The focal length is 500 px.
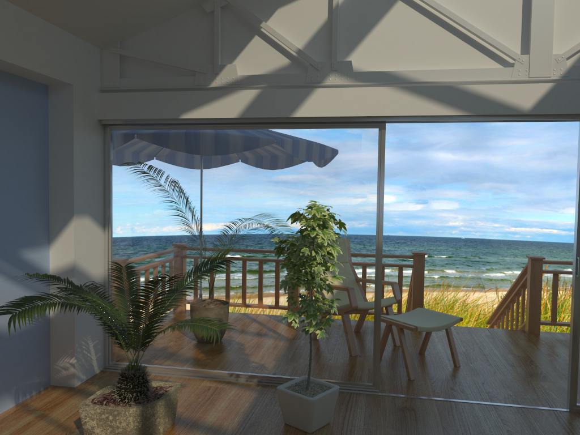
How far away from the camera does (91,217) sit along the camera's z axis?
385 centimetres

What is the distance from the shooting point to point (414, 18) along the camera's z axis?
11.6 ft

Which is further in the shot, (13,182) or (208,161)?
(208,161)

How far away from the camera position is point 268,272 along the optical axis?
382 cm

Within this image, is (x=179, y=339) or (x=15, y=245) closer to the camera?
(x=15, y=245)

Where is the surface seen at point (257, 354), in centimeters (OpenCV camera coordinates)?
(-25, 106, 387)

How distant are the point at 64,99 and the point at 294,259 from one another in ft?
6.69

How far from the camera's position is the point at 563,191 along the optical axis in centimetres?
919

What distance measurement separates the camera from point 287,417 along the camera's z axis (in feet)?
10.3

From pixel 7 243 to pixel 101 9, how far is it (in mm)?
1670

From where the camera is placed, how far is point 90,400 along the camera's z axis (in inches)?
115

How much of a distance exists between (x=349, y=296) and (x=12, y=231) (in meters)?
2.36

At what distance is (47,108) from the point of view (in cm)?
362

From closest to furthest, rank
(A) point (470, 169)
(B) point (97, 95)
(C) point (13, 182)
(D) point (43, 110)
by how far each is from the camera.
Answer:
(C) point (13, 182) → (D) point (43, 110) → (B) point (97, 95) → (A) point (470, 169)

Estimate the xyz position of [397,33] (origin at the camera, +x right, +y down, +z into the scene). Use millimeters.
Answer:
(762, -1302, 3548)

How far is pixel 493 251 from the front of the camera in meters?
9.68

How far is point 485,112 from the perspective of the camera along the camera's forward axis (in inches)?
133

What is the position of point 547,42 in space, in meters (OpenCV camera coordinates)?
(1.70, -1.15, 3.31)

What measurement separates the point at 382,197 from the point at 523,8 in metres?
1.58

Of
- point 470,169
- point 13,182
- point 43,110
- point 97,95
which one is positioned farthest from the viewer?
point 470,169

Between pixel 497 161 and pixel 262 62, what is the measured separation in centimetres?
718

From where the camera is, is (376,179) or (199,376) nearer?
(376,179)

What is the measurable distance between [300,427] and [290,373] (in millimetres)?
755
